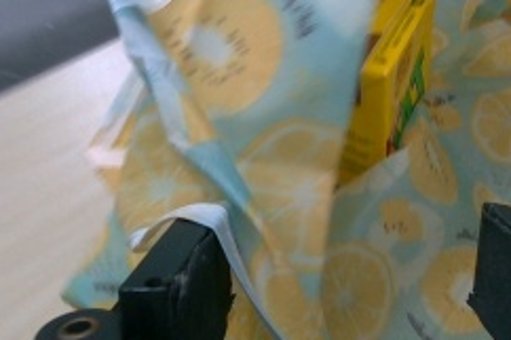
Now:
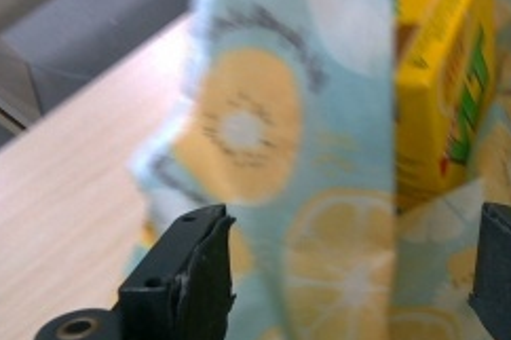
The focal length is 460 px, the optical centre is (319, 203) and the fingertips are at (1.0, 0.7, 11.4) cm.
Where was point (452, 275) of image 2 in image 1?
[384, 219]
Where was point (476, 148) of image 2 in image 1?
[404, 135]
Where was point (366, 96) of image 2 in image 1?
[343, 55]
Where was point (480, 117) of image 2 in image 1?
[410, 116]
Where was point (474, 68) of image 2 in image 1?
[415, 78]
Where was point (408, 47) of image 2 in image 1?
[373, 48]
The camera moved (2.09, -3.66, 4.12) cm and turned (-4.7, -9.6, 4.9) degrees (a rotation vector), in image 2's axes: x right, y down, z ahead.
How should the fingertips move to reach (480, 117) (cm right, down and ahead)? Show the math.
In image 1: (410, 116)
Lens distortion: small
Corrected for the turn = (410, 116) rotated by (4.7, 9.6, -4.9) degrees = (486, 59)
Disparity in y = 59 - 117 = -58 px
Pixels from centre = 59 - 203 = -144 px
Depth = (focal length × move down - pixels from centre × move ahead) / disparity = (460 × (-3.66) - (-144) × 4.12) / (-58) = (-1683.6 - (-593.28)) / (-58) = -1090.32 / (-58) = 18.8 cm
Right of the camera = (x - centre x) × depth / focal length = (480 - 319) × 18.8 / 460 = 6.6 cm
Down from the camera = (y - centre y) × depth / focal length = (117 - 203) × 18.8 / 460 = -3.5 cm
From the fingertips = (right, down, depth) - fingertips = (6.6, -3.5, 18.8) - (1.0, 0.7, 11.4) = (5.6, -4.2, 7.4) cm
Would the fingertips close on that exact spot? no
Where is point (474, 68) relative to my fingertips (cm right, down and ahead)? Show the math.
In image 1: (415, 78)
Lens distortion: small
Corrected for the turn = (415, 78) rotated by (4.7, 9.6, -4.9) degrees = (489, 17)
Disparity in y = 17 - 68 = -51 px
Pixels from centre = 17 - 203 = -186 px
Depth = (focal length × move down - pixels from centre × move ahead) / disparity = (460 × (-3.66) - (-186) × 4.12) / (-51) = (-1683.6 - (-766.32)) / (-51) = -917.28 / (-51) = 18.0 cm
Right of the camera = (x - centre x) × depth / focal length = (474 - 319) × 18.0 / 460 = 6.1 cm
Down from the camera = (y - centre y) × depth / focal length = (68 - 203) × 18.0 / 460 = -5.3 cm
From the fingertips = (right, down, depth) - fingertips = (6.1, -5.3, 18.0) - (1.0, 0.7, 11.4) = (5.1, -6.0, 6.6) cm
Would the fingertips close on that exact spot? no
